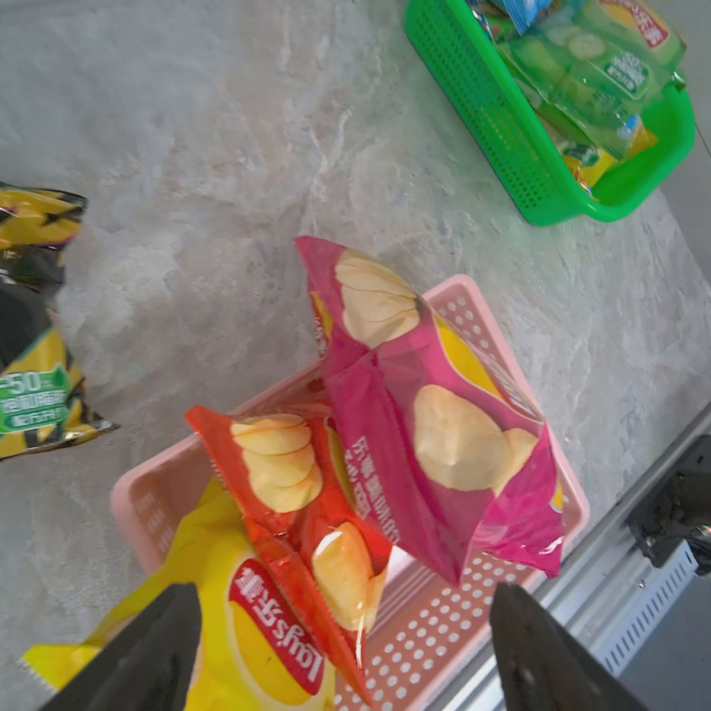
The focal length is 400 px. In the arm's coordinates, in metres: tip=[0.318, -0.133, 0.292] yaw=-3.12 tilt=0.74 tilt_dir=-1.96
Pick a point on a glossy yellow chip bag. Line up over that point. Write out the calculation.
Glossy yellow chip bag: pixel (262, 665)
Spot straight below the gripper: (264, 518)
Error right in the image ≈ 0.001 m
Error up in the image ≈ -0.066 m
Image right, in the arm's axes = (cos(yaw), sin(yaw)) = (cos(-3.12), sin(-3.12)) = (-1.000, -0.022)
Image up, in the arm's axes = (-sin(yaw), cos(yaw)) = (0.022, -1.000)
Move = error right × image right + error up × image up = 0.001 × (-1.000, -0.022) + (-0.066) × (0.022, -1.000) = (-0.002, 0.066) m
Target = tip + move = (0.318, -0.133) + (-0.002, 0.066) = (0.316, -0.067) m
Length of the move = √((-0.002)² + 0.066²) = 0.066 m
Lined up before the move (within 0.02 m)? 0.066 ≥ 0.02, so no
